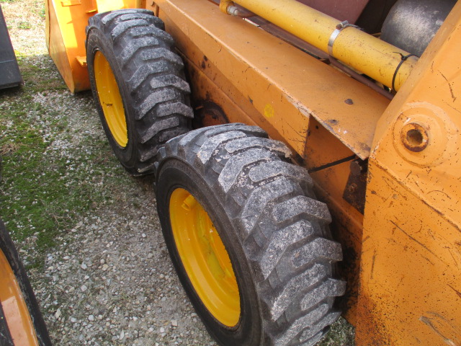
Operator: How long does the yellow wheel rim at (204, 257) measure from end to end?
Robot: Approximately 0.41 metres.
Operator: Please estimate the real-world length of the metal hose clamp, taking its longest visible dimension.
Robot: Approximately 0.08 metres.
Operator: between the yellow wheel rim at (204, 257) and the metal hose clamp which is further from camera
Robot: The yellow wheel rim.
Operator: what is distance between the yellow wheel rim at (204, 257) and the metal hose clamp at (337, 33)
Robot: Approximately 0.75 metres.
